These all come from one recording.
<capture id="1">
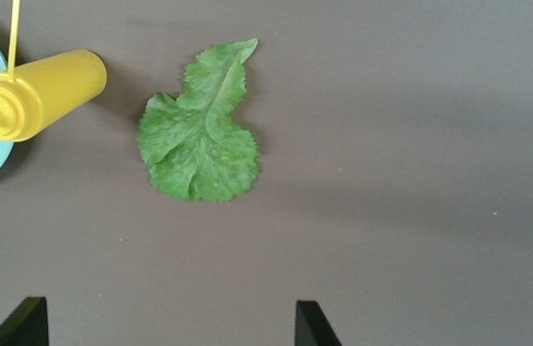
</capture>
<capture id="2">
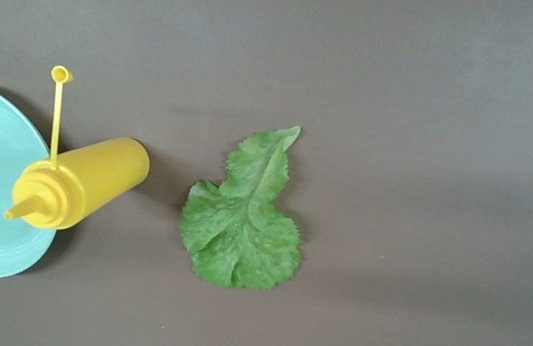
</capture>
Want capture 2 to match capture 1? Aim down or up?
down
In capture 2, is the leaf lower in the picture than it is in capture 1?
yes
